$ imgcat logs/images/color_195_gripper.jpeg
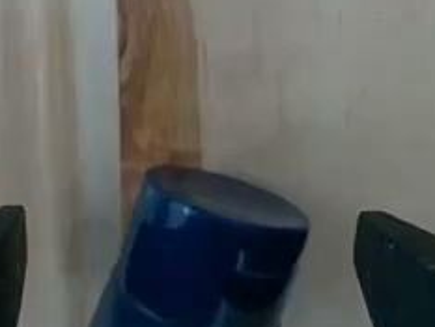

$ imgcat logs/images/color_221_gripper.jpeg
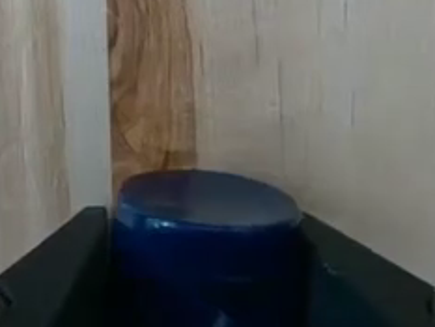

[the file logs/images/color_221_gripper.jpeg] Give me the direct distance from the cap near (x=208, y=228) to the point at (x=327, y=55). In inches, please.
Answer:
about 1.9 inches
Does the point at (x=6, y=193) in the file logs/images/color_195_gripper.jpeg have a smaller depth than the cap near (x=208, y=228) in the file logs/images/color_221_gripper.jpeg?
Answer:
no
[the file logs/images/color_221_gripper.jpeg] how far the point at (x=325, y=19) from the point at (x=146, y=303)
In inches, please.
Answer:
about 2.4 inches
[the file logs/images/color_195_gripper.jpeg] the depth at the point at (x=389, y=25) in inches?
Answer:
about 5.0 inches
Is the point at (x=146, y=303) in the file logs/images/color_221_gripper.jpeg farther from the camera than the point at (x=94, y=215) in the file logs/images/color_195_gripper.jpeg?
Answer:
no
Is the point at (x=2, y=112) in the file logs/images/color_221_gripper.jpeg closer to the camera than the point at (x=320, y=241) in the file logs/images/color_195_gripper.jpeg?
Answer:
yes
